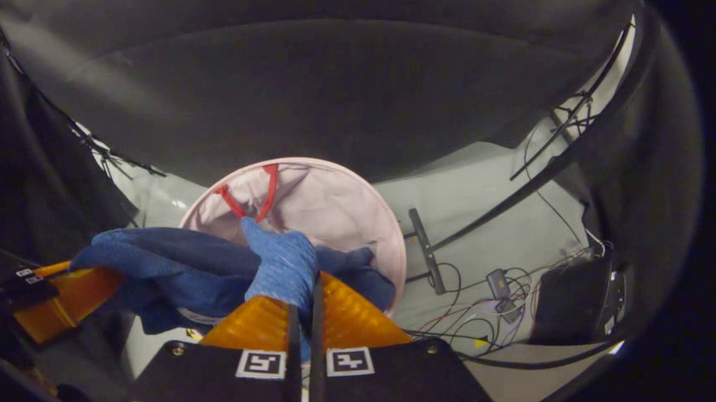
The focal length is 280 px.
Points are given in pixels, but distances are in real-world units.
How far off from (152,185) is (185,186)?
179 mm

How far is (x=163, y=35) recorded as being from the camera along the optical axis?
273 millimetres

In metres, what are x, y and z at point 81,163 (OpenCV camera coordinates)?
(-0.851, -0.100, 0.498)

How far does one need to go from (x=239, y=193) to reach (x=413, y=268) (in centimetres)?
62.0

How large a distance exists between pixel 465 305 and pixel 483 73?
79.5 centimetres

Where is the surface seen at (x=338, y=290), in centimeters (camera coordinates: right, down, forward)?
(-0.8, 5.2, 13.1)

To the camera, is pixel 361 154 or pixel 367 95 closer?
pixel 367 95

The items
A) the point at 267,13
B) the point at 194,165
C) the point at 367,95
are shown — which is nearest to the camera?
the point at 267,13

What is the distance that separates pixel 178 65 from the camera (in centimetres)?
34.3

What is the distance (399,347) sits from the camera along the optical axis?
0.260 ft

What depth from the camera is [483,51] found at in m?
0.380

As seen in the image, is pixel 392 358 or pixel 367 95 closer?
pixel 392 358

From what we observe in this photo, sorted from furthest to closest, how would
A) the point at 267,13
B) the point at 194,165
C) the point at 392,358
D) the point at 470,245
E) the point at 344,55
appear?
the point at 470,245
the point at 194,165
the point at 344,55
the point at 267,13
the point at 392,358

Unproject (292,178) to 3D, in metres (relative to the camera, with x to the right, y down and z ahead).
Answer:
(-0.124, -0.049, 0.505)

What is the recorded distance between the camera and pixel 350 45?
0.367 meters

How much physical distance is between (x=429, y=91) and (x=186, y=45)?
46.4 centimetres

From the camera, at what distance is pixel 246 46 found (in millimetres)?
340

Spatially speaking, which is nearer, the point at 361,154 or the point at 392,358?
the point at 392,358

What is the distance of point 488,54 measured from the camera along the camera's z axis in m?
0.387

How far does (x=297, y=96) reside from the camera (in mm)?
463

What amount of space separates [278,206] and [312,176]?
0.449 ft

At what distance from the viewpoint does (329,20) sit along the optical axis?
316 mm

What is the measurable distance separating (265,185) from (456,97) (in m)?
0.439
